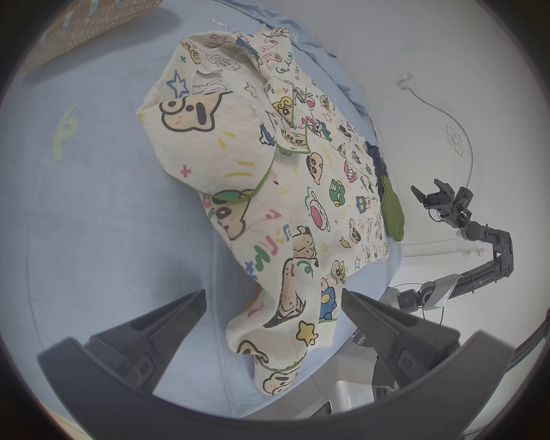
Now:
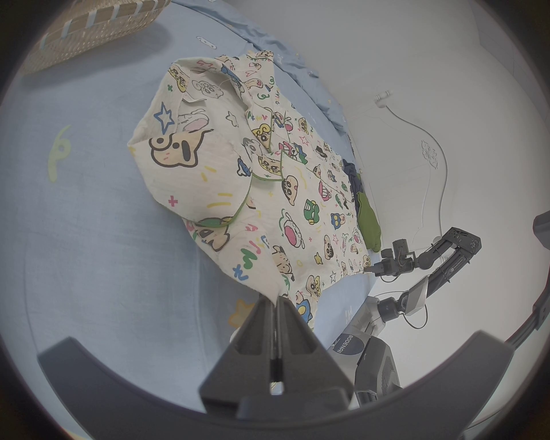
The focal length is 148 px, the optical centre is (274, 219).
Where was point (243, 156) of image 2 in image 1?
[266, 124]
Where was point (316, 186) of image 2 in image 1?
[341, 165]
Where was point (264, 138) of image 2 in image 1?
[286, 112]
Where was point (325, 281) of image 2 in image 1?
[349, 267]
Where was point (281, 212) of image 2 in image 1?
[307, 190]
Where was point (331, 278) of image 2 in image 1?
[355, 265]
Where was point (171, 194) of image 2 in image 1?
[184, 163]
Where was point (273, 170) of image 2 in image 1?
[299, 144]
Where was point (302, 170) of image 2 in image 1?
[327, 148]
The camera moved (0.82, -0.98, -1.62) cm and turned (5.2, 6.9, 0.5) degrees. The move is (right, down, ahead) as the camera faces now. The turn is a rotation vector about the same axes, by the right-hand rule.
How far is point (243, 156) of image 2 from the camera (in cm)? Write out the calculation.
Match in image 1: (266, 124)
Lens distortion: too large to triangulate
Depth ≈ 12.4 cm
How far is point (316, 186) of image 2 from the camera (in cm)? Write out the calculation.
Match in image 1: (341, 165)
Lens distortion: too large to triangulate
Depth ≈ 30.2 cm
